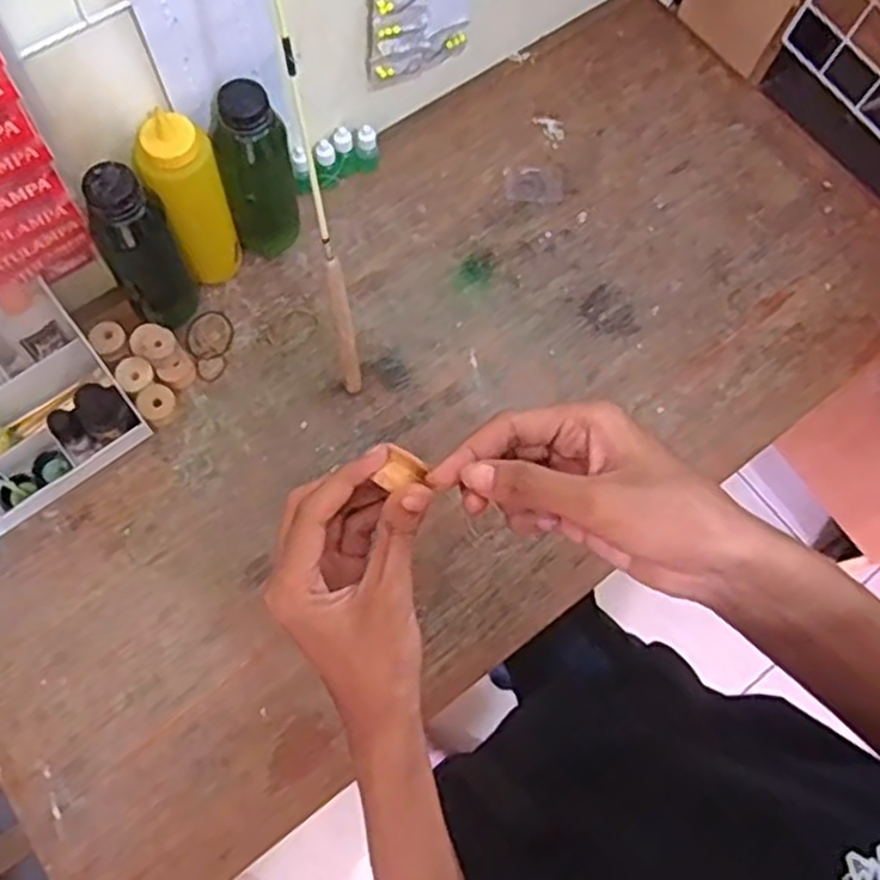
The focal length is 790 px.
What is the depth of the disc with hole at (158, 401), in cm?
72.5
